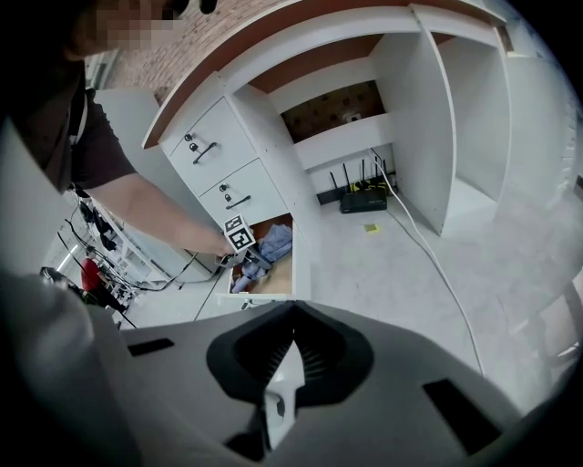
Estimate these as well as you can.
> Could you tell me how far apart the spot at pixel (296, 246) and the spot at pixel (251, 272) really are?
It's about 17.2 cm.
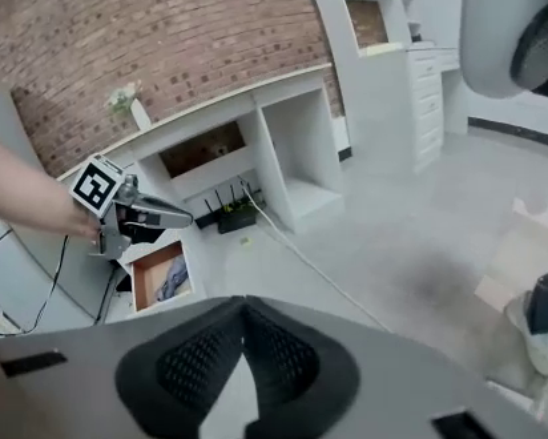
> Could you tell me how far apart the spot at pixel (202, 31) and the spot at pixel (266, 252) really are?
It's about 136.2 cm.
